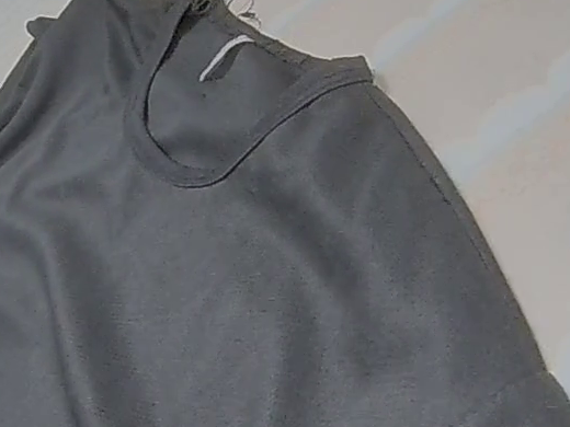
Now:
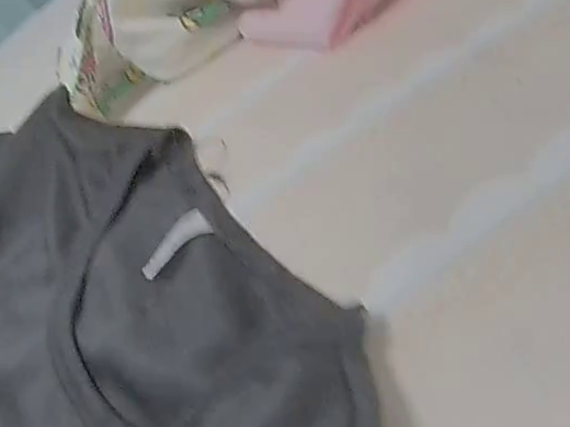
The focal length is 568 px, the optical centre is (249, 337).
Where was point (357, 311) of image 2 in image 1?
[365, 64]
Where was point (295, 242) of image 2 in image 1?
[317, 40]
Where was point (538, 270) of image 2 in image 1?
[487, 20]
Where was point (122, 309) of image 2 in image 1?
[186, 101]
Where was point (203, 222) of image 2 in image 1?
[244, 38]
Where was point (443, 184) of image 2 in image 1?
out of view
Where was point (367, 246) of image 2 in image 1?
[371, 31]
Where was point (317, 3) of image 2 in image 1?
out of view
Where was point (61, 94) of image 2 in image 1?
out of view
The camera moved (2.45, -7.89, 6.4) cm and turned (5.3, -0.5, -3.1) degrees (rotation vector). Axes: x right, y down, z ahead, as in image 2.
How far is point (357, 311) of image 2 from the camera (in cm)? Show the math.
Match in image 1: (365, 64)
Lens distortion: too large to triangulate
Depth: about 15.1 cm
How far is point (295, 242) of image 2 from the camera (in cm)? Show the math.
Match in image 1: (317, 40)
Lens distortion: too large to triangulate
Depth: about 18.7 cm
